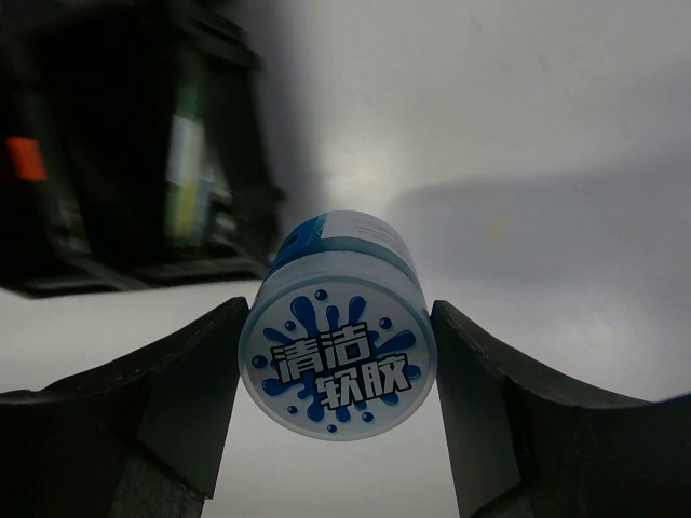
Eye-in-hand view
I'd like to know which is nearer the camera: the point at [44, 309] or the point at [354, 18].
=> The point at [354, 18]
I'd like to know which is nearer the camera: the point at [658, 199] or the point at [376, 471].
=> The point at [658, 199]
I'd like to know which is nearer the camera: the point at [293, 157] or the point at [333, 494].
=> The point at [293, 157]
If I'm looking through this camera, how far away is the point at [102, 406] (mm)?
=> 63 millimetres
